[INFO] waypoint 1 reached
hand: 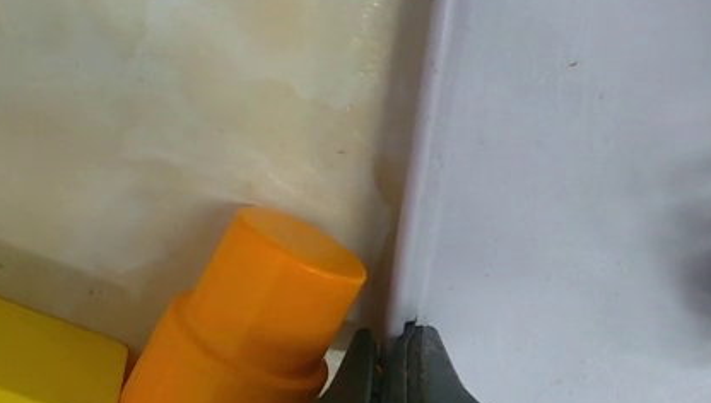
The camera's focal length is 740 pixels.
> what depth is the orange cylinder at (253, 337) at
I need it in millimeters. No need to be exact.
120
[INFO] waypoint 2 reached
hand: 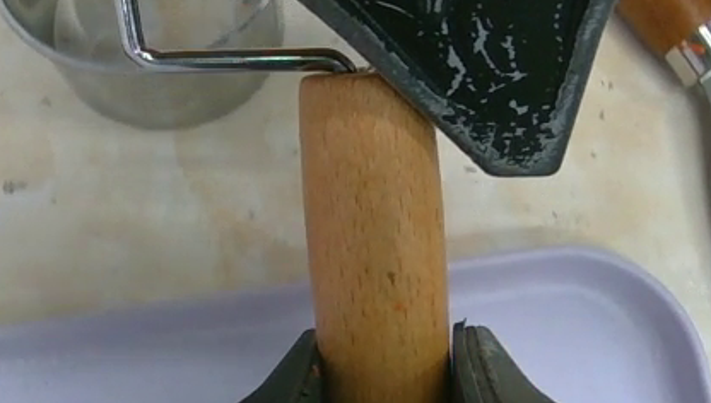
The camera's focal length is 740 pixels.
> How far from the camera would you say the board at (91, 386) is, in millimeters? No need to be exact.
186
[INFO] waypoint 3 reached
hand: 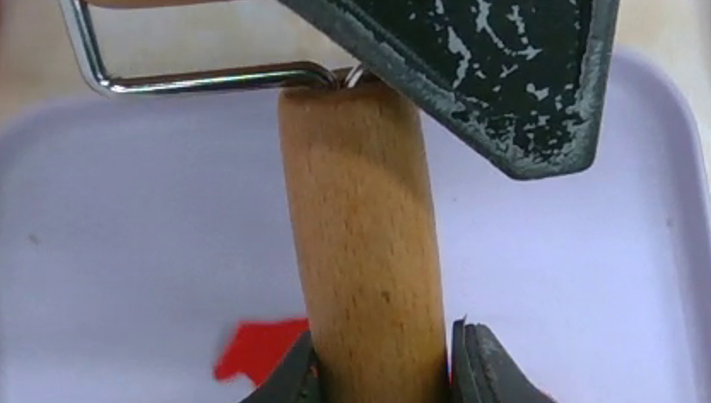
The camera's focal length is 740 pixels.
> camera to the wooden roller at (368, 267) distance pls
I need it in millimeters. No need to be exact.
116
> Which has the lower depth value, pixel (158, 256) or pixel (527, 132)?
pixel (527, 132)
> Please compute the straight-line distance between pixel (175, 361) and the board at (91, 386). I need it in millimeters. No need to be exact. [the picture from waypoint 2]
21
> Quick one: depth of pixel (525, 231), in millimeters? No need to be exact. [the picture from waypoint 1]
148
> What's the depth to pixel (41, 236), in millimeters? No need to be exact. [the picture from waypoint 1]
136
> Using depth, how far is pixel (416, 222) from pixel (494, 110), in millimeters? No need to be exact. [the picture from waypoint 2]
22
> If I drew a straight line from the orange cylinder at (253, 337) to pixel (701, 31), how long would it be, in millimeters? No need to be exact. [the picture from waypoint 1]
100
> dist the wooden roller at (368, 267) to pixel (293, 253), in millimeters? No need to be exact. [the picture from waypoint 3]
113
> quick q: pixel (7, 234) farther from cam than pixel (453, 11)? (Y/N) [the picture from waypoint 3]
Y
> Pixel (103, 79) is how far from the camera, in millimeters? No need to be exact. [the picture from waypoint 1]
128
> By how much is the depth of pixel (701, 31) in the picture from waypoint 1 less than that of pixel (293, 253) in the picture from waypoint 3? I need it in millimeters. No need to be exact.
90
